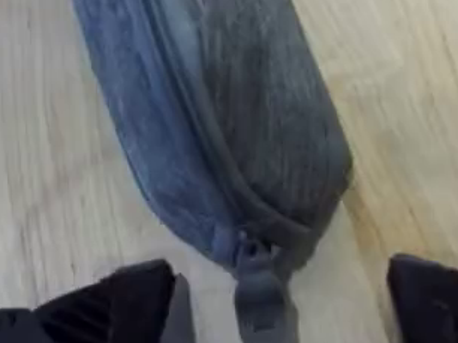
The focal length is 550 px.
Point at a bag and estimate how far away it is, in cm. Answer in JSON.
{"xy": [202, 60], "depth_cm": 15.3}
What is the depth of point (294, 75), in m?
0.188
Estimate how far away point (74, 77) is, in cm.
24.8
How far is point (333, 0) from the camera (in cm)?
25.0
